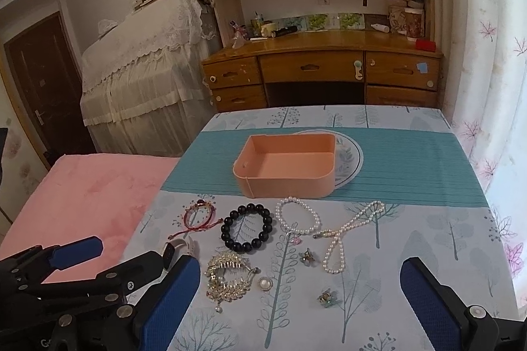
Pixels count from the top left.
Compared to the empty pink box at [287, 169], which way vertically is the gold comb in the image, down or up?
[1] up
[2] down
[2]
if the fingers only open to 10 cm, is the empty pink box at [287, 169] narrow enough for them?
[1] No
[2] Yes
[1]
